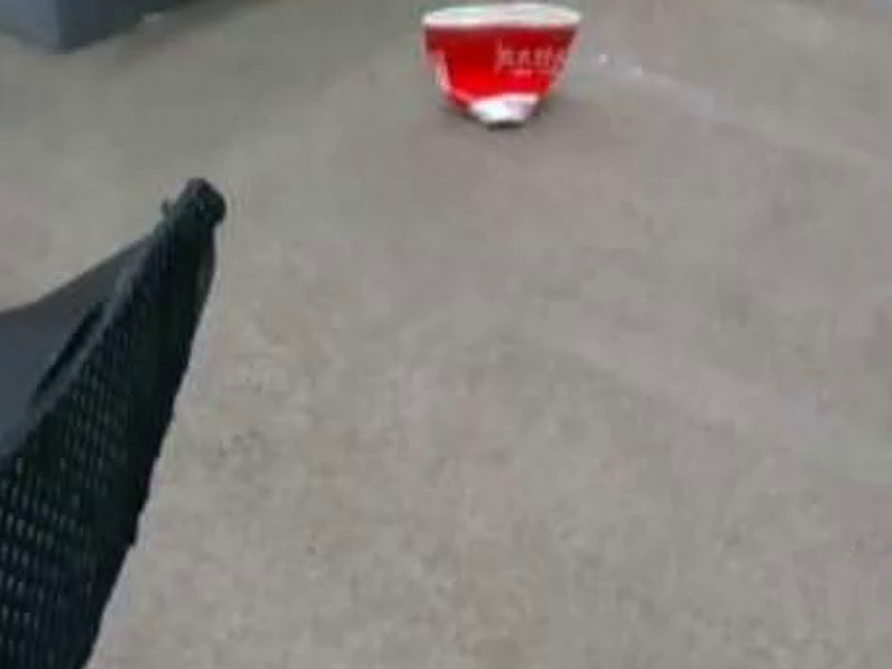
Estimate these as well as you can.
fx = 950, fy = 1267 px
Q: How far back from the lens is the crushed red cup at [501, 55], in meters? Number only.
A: 0.956
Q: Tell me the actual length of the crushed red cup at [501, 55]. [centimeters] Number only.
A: 13.6
